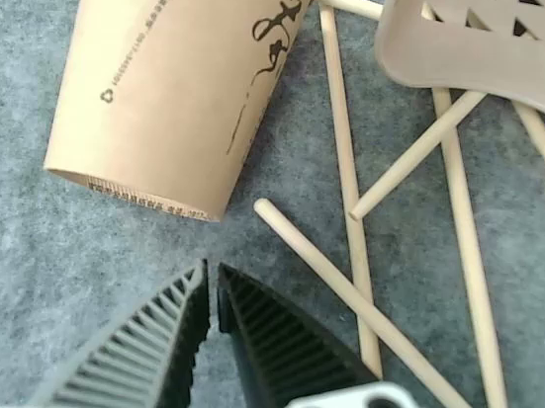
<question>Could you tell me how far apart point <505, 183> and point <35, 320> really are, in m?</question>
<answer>about 0.166 meters</answer>
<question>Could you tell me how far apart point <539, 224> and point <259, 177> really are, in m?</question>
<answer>about 0.094 meters</answer>
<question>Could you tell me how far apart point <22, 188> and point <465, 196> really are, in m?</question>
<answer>about 0.156 meters</answer>
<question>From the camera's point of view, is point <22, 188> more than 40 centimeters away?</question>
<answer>no</answer>
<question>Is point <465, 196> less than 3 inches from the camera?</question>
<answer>no</answer>
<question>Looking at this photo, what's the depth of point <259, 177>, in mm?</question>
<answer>about 159 millimeters</answer>
